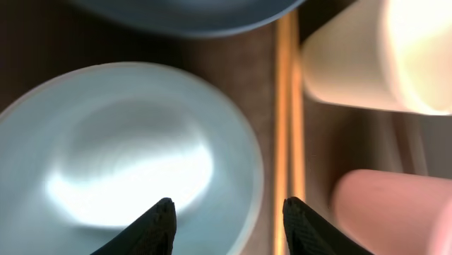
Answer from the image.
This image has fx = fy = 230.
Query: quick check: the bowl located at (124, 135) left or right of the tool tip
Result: Left
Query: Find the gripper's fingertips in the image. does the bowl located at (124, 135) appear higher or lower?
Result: Higher
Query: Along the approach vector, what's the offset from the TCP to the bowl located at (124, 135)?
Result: Around 2.2 inches
